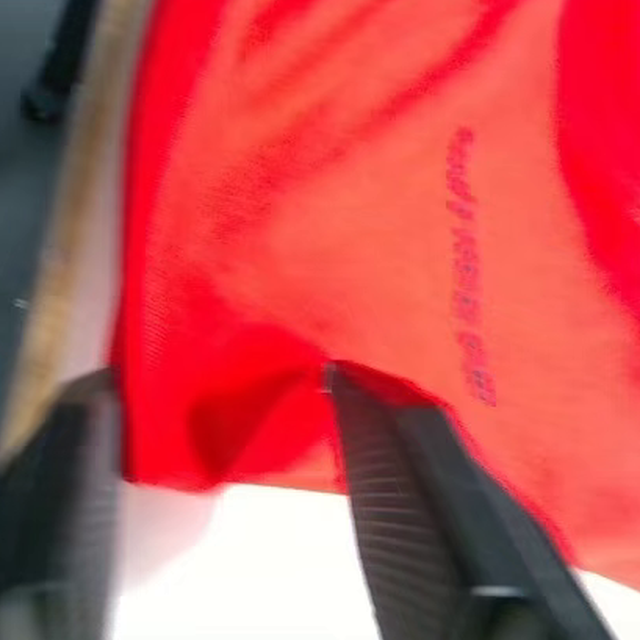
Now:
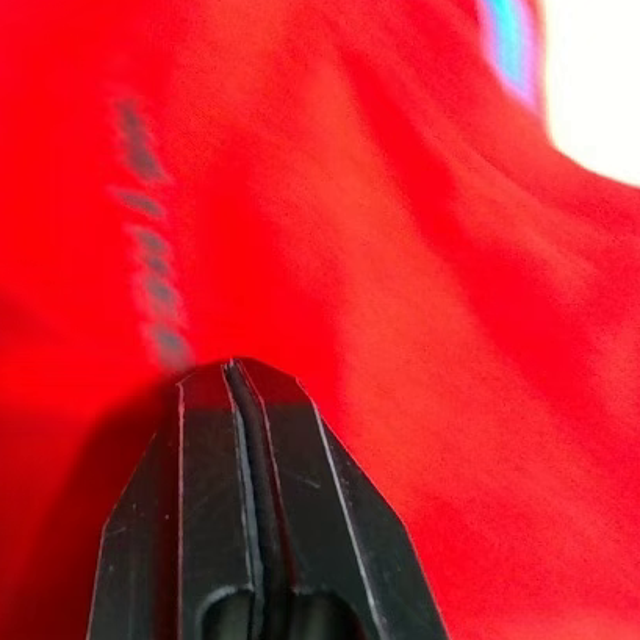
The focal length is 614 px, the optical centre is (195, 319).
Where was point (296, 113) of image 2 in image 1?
[586, 223]
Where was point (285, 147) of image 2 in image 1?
[579, 243]
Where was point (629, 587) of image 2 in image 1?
out of view
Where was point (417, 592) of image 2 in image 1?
on the gripper
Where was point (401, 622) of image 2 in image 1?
on the gripper
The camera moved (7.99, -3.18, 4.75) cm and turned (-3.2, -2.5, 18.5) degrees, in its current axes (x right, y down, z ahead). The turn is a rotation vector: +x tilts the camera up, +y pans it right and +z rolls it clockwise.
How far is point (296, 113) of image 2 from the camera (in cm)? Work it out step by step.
Match in image 1: (586, 223)
Lens distortion: too large to triangulate
Estimated depth ≈ 10.9 cm
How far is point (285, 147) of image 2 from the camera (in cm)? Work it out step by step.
Match in image 1: (579, 243)
Lens distortion: too large to triangulate
Estimated depth ≈ 10.6 cm
